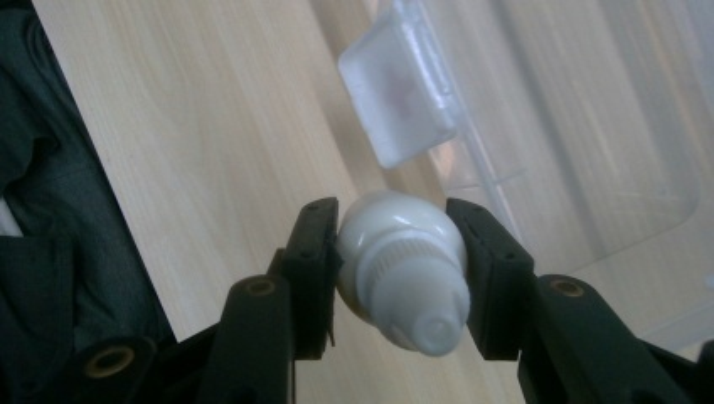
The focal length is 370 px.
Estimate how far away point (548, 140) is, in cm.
26.3
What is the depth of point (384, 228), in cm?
8.2
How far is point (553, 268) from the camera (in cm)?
26.5
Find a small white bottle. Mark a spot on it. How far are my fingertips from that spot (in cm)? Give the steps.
Where the fingertips would meet: pixel (385, 223), depth ≈ 11.2 cm
Small white bottle: pixel (403, 273), depth ≈ 7.0 cm
Forward = object depth − fingertip depth = 7.0 − 11.2 = -4.2 cm
Right of the fingertips ≈ 0.0 cm
Down from the fingertips ≈ 0.7 cm
Distance = √(forward² + right² + down²) = √((-4.2)² + 0.0² + 0.7²) = 4.3 cm
